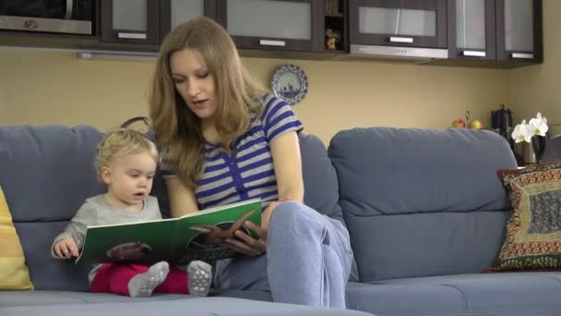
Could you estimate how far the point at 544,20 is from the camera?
5609mm

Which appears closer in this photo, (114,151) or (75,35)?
(114,151)

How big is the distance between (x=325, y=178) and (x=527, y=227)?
0.71 meters

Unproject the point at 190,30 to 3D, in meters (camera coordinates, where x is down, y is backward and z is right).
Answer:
(-0.35, -2.39, -0.25)

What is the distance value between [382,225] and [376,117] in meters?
2.88

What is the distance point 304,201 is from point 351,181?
0.88 feet

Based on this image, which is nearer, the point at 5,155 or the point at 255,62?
the point at 5,155

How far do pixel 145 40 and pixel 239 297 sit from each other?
2.87 meters

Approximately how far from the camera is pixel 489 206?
301 centimetres

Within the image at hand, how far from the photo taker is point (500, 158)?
10.1ft

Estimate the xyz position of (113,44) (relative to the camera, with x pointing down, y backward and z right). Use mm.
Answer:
(-624, -4727, -924)

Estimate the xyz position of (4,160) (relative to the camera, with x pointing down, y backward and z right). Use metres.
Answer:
(0.01, -2.36, -0.76)

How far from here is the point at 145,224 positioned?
6.20 feet

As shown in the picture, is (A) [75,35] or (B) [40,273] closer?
(B) [40,273]

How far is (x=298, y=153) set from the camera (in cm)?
235

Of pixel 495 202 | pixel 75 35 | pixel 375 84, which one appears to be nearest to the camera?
pixel 495 202

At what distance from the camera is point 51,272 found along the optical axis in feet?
7.53

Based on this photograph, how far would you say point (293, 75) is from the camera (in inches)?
211

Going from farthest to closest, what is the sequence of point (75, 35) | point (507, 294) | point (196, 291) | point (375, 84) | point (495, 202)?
point (375, 84), point (75, 35), point (495, 202), point (507, 294), point (196, 291)

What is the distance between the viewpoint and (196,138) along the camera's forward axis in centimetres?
242

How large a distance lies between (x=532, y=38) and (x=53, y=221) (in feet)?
13.3

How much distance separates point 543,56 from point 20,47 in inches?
129

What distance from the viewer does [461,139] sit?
3070 mm
